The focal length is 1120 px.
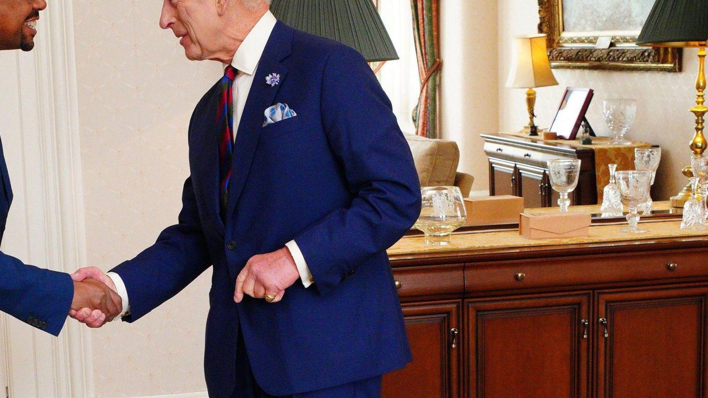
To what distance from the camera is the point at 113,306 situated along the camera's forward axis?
2531mm

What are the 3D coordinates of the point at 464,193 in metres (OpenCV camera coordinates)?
(0.39, -0.02, 4.02)

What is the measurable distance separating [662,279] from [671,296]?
72 millimetres

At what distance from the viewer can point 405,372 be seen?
3.63 meters

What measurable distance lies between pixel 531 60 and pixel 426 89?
0.41 m

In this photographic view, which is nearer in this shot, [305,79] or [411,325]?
[305,79]

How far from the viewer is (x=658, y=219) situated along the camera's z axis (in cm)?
407

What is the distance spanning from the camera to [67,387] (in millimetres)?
3892

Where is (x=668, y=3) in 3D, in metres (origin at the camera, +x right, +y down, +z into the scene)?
(1.14, -0.71, 4.09)

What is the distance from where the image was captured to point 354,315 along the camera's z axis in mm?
2239

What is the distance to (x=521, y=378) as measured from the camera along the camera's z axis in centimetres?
369

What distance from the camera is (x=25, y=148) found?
12.4 feet

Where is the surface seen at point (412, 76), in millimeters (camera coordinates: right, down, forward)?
(204, -426, 3924)

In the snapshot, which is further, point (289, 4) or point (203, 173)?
point (289, 4)

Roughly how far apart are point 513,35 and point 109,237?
5.23 ft

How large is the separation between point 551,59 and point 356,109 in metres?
2.03

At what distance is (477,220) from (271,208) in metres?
1.85

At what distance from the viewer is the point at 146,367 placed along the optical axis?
3.99 metres

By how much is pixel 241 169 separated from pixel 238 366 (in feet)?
1.33

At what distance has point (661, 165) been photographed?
417cm
